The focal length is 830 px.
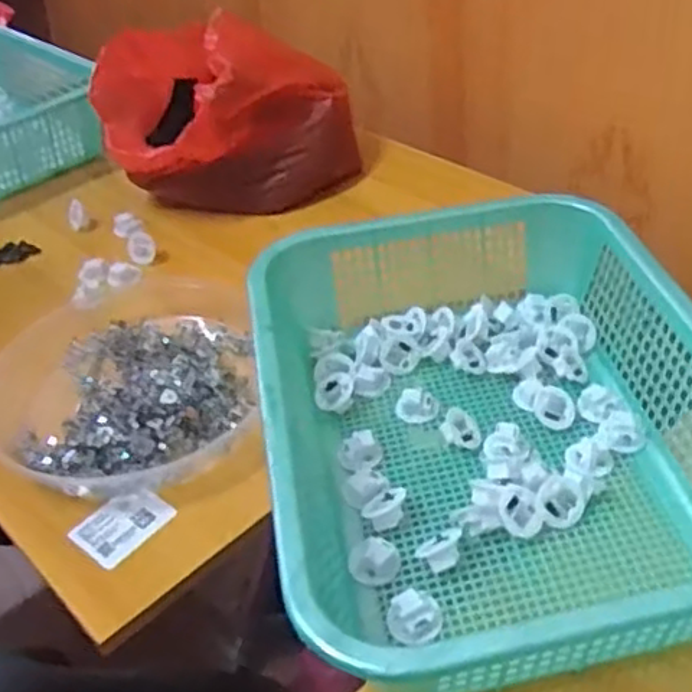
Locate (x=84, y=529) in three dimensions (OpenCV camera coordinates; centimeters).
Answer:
(-18.3, 12.8, 60.7)

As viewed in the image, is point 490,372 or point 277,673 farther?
point 277,673

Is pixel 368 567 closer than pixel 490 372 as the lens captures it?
Yes

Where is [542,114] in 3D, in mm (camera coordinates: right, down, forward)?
(234, -275, 966)

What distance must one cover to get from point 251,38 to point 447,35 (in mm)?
271

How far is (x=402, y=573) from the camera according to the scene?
54.0 cm

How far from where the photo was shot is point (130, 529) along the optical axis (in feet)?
1.992

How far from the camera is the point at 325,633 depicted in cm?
40.8

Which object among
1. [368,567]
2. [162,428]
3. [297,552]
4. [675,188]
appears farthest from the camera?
[675,188]

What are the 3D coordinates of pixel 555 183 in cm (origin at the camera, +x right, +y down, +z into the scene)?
(25.7, -19.9, 100.1)

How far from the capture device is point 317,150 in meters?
0.948

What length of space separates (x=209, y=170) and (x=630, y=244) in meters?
0.471

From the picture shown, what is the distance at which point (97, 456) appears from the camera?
2.156 feet

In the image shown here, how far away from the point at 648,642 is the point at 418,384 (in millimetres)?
262

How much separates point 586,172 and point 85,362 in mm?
583

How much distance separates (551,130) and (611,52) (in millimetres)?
134

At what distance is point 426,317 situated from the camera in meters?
0.715

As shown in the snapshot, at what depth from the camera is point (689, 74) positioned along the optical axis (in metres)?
0.777

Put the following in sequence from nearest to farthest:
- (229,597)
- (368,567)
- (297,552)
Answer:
1. (297,552)
2. (368,567)
3. (229,597)

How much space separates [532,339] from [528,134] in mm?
410

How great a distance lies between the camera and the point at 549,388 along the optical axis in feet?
2.089

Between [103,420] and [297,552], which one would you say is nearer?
[297,552]

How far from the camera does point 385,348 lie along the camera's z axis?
692 millimetres
